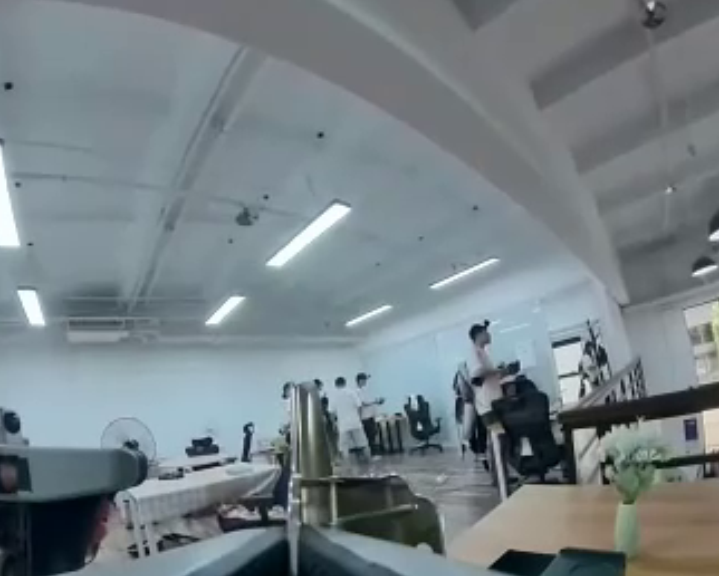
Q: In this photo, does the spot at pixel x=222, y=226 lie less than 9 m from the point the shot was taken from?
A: yes
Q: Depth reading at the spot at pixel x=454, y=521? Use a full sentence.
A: The spot at pixel x=454, y=521 sits 2.46 m from the camera.
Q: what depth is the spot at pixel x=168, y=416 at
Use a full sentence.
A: In camera coordinates, the spot at pixel x=168, y=416 has a depth of 4.24 m.
